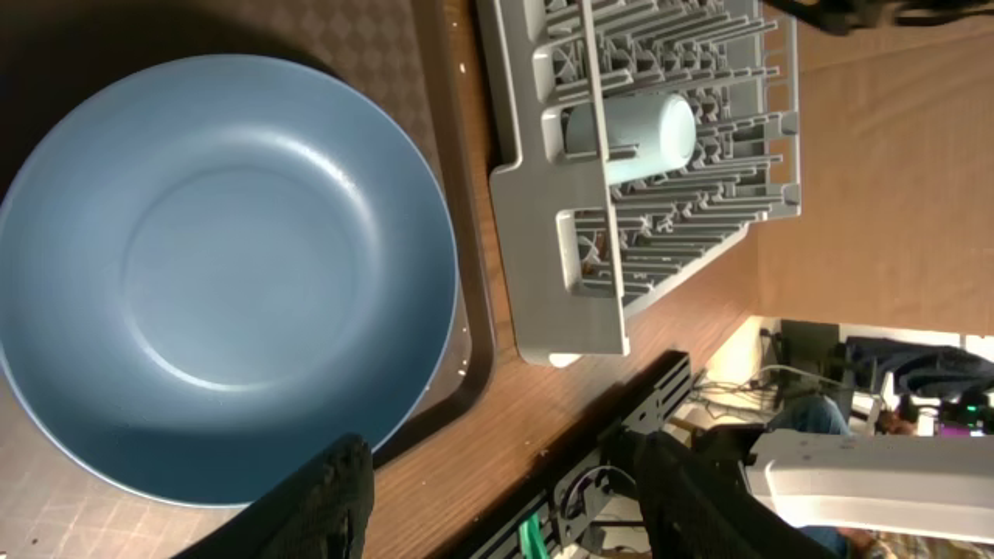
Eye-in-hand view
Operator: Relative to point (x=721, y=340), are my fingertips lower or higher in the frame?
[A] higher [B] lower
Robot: [B]
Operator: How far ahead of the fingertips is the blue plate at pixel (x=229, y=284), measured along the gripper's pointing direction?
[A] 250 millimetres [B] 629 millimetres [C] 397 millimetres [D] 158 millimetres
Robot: [D]
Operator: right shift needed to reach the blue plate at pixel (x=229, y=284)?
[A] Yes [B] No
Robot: [B]
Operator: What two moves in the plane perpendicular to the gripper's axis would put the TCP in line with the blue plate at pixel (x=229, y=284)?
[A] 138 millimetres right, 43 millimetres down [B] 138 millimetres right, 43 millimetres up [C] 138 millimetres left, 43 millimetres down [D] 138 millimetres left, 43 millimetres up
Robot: [C]
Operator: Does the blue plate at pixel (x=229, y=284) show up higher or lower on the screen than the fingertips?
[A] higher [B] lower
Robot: [A]
